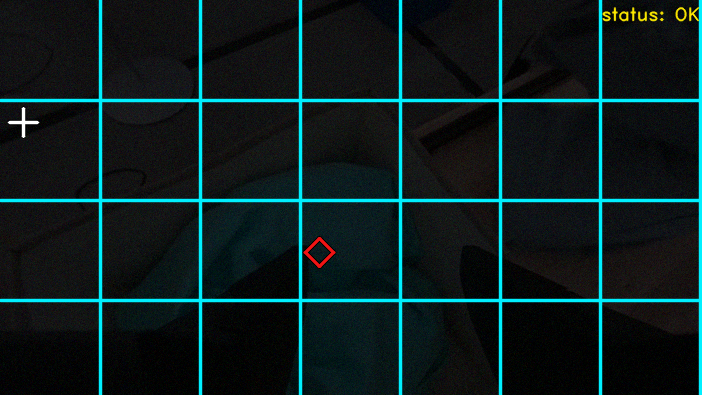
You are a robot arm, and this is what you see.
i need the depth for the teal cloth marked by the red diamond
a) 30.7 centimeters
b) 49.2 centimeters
a
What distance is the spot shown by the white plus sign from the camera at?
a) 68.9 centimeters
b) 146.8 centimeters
b
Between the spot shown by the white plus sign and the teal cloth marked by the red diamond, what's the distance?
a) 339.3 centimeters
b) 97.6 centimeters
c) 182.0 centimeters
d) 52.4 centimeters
c
